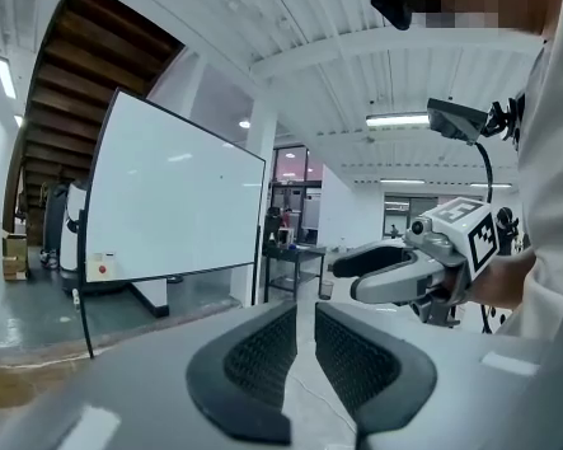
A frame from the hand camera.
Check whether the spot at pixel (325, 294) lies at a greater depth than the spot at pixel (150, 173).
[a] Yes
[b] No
a
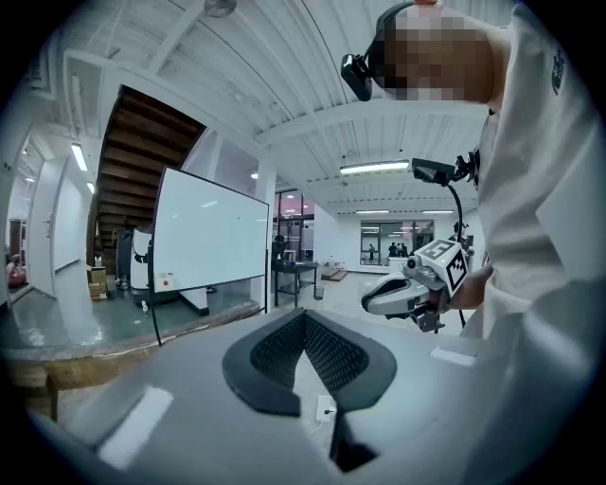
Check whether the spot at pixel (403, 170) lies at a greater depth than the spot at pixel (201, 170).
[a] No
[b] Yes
b
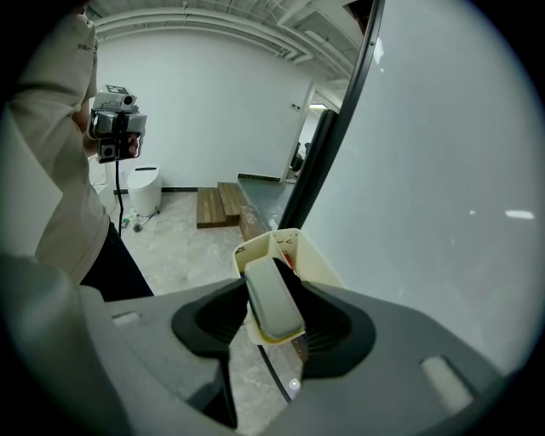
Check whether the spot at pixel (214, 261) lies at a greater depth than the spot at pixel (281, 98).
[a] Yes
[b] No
b
